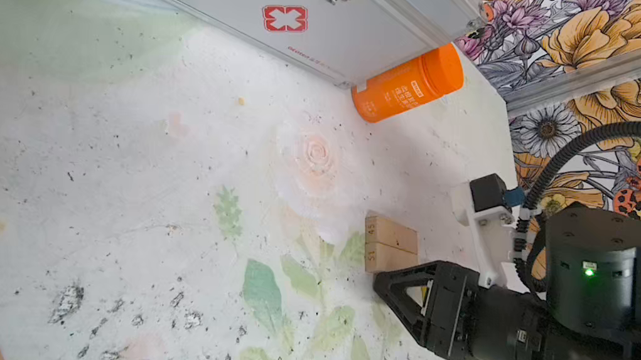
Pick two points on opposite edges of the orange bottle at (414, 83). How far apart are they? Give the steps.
True span ≈ 11.5 cm
Opposite edges: (357, 108), (460, 63)
Apparent span = √((460 − 357)² + (108 − 63)²) = 112 px
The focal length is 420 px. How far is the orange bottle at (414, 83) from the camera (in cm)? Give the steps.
Distance from the camera = focal length × true span ÷ apparent span = 420 × 11.5 ÷ 112 = 43.1 cm
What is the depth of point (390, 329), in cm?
41.3
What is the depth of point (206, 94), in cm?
31.0
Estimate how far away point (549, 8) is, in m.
0.742
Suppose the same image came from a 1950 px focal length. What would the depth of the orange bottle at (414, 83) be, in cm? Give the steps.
Distance from the camera = focal length × true span ÷ apparent span = 1950 × 11.5 ÷ 112 = 200.2 cm
